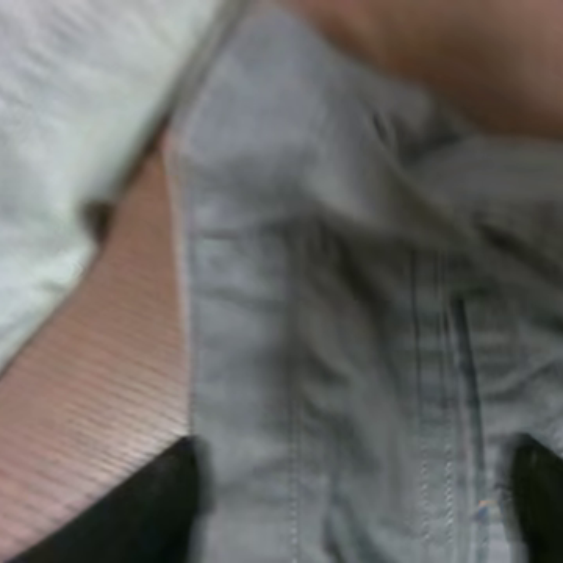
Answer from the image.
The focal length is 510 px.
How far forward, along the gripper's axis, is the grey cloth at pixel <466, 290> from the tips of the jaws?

9.6 cm.

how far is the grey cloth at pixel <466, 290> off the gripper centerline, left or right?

Right 4.1 cm.

